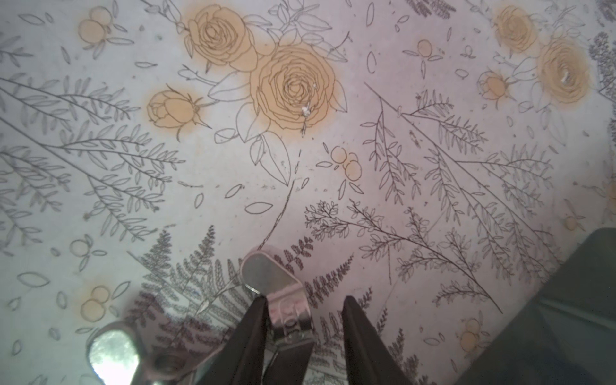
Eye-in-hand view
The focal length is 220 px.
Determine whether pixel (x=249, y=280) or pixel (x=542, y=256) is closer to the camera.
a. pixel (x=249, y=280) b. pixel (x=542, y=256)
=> a
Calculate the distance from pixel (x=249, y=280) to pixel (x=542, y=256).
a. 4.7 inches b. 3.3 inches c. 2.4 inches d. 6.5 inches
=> d
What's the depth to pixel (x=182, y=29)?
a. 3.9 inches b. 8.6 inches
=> a
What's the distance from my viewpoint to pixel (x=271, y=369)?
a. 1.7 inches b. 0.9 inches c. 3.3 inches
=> c
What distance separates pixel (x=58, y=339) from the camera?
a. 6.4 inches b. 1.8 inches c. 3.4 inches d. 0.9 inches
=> c
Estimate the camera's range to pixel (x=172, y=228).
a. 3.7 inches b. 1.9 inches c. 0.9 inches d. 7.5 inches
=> a
